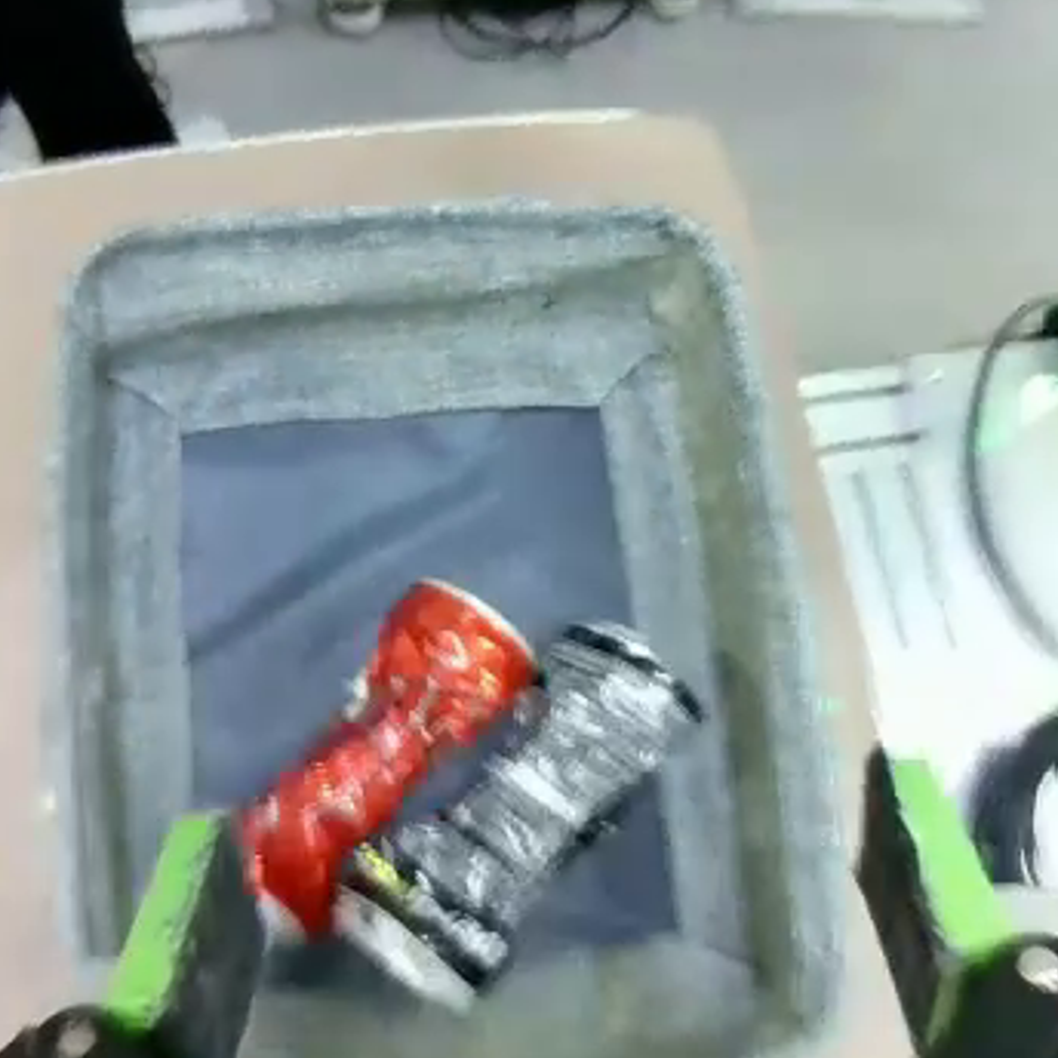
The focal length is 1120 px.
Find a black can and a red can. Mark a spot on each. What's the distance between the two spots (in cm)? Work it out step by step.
Black can: at (542, 773), depth: about 33.9 cm
Red can: at (389, 748), depth: about 32.4 cm
Difference in the image plane: about 4.7 cm
Depth difference = 33.9 - 32.4 = 1.5 cm
Distance = sqrt(difference in the image plane^2 + depth difference^2) = sqrt(4.7^2 + 1.5^2) = 4.9 cm
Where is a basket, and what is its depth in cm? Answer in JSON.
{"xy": [407, 272], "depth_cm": 37.0}
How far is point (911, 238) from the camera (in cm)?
158.6
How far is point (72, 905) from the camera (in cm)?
27.6
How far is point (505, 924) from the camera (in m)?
0.321
